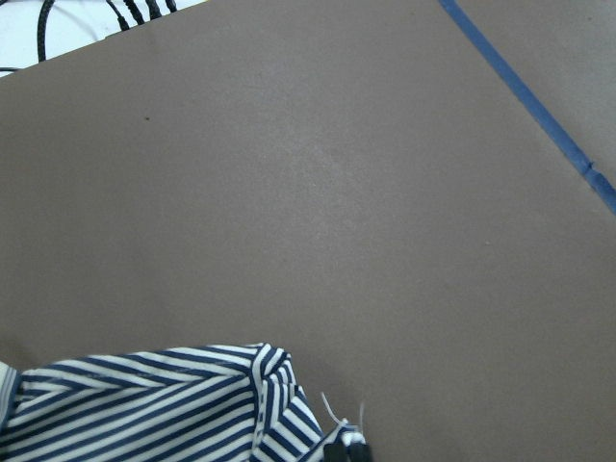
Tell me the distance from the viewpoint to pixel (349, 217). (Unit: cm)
24.4 cm.
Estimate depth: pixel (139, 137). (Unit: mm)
I'd estimate 270 mm.
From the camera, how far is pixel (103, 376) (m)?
Maybe 0.205 m.
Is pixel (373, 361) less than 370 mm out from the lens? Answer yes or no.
Yes.
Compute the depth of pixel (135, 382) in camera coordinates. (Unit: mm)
206 mm.
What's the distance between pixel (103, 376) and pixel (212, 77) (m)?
approx 0.188 m
